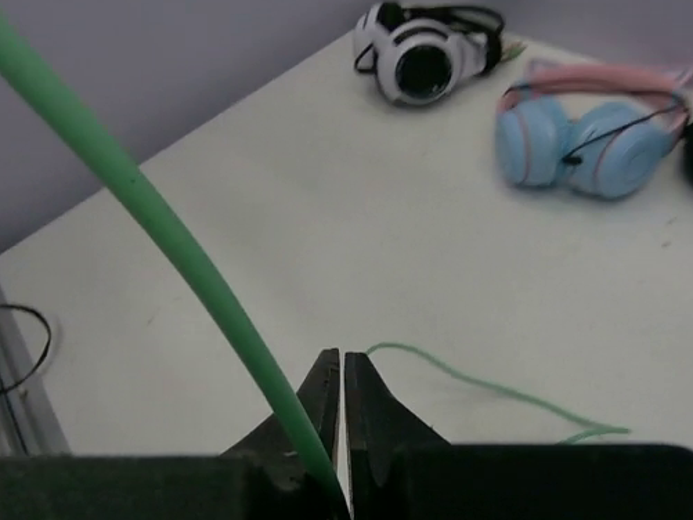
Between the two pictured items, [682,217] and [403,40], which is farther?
[403,40]

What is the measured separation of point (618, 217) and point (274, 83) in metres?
0.509

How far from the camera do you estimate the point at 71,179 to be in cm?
72.7

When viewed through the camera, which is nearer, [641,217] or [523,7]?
[641,217]

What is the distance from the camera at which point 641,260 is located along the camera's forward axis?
453 millimetres

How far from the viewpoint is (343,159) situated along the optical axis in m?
0.635

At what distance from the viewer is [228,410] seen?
450 mm

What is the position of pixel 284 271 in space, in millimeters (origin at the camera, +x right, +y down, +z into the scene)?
(-62, 12, 540)

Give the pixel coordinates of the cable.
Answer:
(161, 213)

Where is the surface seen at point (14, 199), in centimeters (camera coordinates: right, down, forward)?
(-42.7, -7.7, 69.5)

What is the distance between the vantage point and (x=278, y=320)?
501 mm

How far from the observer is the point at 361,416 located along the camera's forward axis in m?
0.093

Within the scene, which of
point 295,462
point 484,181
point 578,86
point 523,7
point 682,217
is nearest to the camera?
point 295,462

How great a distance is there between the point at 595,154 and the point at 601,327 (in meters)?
0.147

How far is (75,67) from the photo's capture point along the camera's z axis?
666 mm

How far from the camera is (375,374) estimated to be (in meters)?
0.123

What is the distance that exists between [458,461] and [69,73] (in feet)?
2.494

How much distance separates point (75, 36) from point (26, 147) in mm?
149

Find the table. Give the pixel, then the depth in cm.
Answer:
(493,372), 41.7 cm
